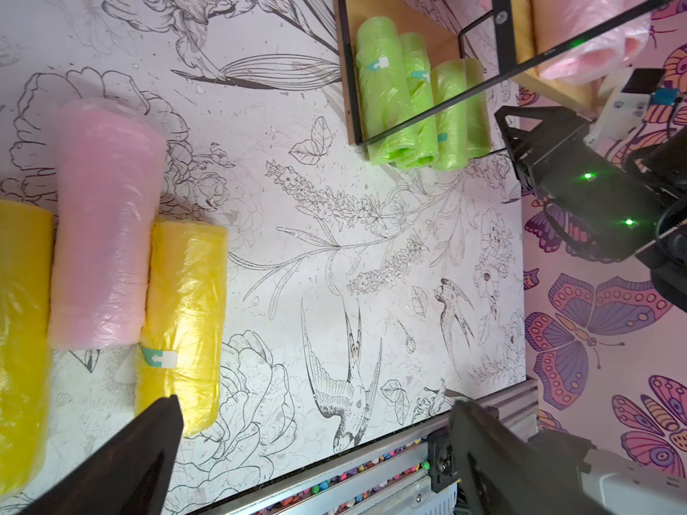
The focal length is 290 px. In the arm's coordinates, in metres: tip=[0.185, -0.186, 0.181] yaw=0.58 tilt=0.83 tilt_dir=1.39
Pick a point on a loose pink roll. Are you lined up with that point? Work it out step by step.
Loose pink roll: pixel (104, 222)
Where the gripper would land if lowered vertically: (205, 346)
Gap right in the image: about -0.059 m
Gap up in the image: about 0.074 m
Image right, in the arm's axes = (cos(yaw), sin(yaw)) = (cos(0.58), sin(0.58)) = (0.836, 0.548)
Image up, in the arm's axes = (-sin(yaw), cos(yaw)) = (-0.548, 0.836)
Move = gap right * image right + gap up * image up = -0.059 * (0.836, 0.548) + 0.074 * (-0.548, 0.836) = (-0.090, 0.030) m
Goal = tip + move = (0.185, -0.186) + (-0.090, 0.030) = (0.095, -0.156) m
Distance to move = sqrt((-0.090)^2 + 0.030^2) = 0.095 m
Lined up (within 0.02 m)? 0.095 >= 0.02, so no
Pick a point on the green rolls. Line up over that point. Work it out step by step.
Green rolls: pixel (417, 98)
Where the gripper would land if lowered vertically: (205, 346)
Gap right in the image: about 0.228 m
Gap up in the image: about 0.242 m
Image right, in the arm's axes = (cos(yaw), sin(yaw)) = (cos(0.58), sin(0.58)) = (0.836, 0.548)
Image up, in the arm's axes = (-sin(yaw), cos(yaw)) = (-0.548, 0.836)
Move = gap right * image right + gap up * image up = 0.228 * (0.836, 0.548) + 0.242 * (-0.548, 0.836) = (0.058, 0.327) m
Goal = tip + move = (0.185, -0.186) + (0.058, 0.327) = (0.243, 0.141) m
Distance to move = sqrt(0.058^2 + 0.327^2) = 0.332 m
Lined up before moving (within 0.02 m)? 0.332 >= 0.02, so no
